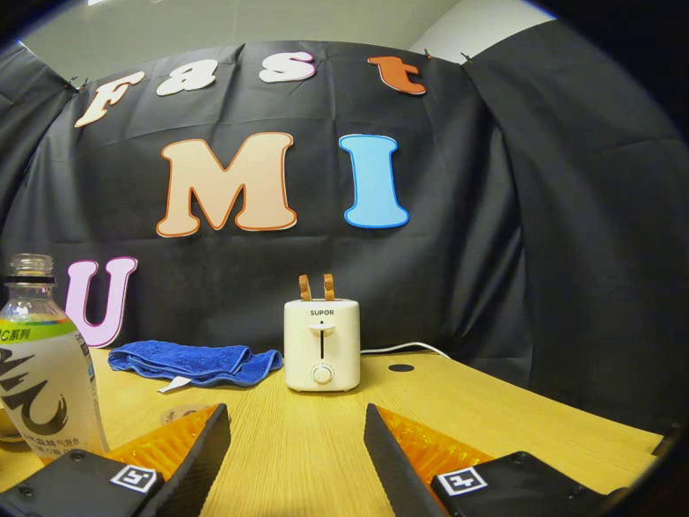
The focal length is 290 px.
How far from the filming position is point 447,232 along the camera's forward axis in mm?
753

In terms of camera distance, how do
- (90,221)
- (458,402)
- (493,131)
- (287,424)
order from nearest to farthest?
(287,424) < (458,402) < (90,221) < (493,131)

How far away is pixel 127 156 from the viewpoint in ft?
2.144

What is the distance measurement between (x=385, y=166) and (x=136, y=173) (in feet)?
2.451

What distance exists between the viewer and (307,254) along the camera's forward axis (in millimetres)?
715

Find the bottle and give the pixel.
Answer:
(40, 374)

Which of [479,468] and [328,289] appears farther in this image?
[328,289]

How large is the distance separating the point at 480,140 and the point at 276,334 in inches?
36.70

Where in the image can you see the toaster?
(322, 345)

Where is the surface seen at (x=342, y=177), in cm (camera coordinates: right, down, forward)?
(0.0, -25.3, 74.6)

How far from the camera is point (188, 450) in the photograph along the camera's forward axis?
0.073m

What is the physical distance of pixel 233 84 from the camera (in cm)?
73.5

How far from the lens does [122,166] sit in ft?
2.135

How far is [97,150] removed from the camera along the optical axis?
25.32 inches

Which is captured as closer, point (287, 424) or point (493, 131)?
point (287, 424)

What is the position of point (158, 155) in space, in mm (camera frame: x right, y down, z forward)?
(-540, -378, 665)

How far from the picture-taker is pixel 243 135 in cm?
70.6

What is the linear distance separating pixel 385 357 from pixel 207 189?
0.672m

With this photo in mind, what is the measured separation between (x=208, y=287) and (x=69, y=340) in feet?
2.086
